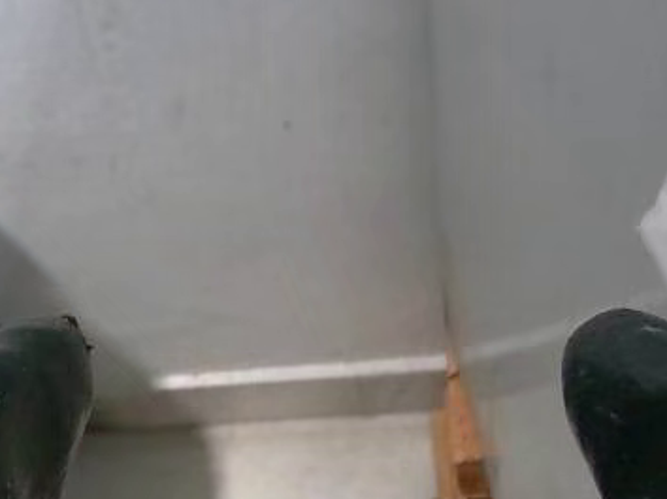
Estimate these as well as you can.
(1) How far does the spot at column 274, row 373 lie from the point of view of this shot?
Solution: 93.1cm
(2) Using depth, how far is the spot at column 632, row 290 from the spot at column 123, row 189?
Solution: 60.4cm
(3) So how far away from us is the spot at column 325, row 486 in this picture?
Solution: 90.3cm
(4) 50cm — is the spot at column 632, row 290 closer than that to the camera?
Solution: yes
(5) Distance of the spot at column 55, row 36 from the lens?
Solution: 66.2cm
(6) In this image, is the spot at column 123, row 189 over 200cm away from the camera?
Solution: no
